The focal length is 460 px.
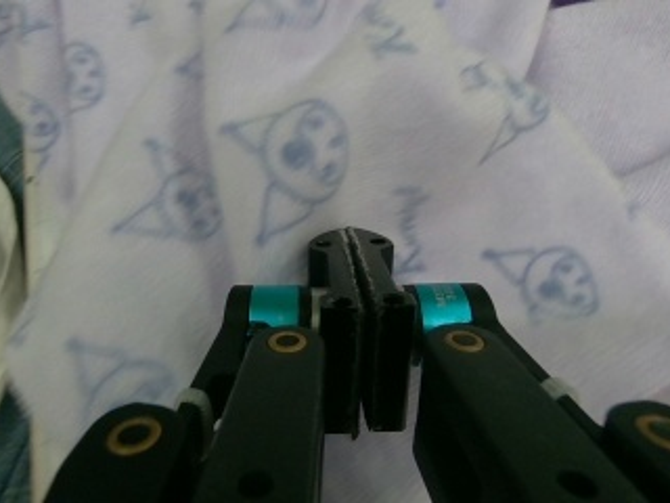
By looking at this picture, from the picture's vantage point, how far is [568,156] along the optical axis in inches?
5.33

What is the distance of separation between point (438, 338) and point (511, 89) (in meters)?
0.10

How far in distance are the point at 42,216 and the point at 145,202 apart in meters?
0.05

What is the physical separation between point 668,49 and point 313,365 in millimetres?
183

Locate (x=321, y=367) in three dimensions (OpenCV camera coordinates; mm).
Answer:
(-2, 17, 65)

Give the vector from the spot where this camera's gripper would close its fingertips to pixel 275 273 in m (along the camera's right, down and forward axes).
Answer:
(-0.018, 0.000, 0.023)

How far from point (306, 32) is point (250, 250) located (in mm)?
79

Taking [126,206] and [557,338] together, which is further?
[126,206]

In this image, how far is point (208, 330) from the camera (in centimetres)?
12.9

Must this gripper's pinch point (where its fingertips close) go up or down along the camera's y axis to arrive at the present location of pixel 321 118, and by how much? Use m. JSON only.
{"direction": "up", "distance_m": 0.046}

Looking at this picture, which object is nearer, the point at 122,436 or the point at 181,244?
the point at 122,436

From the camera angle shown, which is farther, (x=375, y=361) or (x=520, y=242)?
(x=520, y=242)

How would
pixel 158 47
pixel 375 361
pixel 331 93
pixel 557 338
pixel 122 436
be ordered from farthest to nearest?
1. pixel 158 47
2. pixel 331 93
3. pixel 557 338
4. pixel 375 361
5. pixel 122 436

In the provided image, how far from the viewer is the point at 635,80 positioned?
166 mm

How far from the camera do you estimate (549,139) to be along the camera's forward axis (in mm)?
138

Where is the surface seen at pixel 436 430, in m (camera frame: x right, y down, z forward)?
(0.015, 0.027, 0.071)

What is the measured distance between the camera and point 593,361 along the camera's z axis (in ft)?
0.37

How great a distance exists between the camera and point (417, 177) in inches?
5.35

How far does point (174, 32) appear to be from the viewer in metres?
0.17

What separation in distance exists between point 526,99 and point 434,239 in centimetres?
5.3

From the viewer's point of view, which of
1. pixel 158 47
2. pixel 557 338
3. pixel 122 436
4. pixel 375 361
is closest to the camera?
pixel 122 436

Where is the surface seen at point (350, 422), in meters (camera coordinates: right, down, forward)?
(0.003, 0.031, 0.084)

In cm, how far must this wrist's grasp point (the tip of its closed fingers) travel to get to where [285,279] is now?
2.7

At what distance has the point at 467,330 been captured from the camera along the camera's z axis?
77 millimetres

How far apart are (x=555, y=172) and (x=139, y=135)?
133 millimetres

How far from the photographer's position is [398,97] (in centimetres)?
13.7

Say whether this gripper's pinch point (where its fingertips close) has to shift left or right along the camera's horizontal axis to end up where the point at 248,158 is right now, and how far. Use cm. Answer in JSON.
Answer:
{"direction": "left", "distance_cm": 2.6}
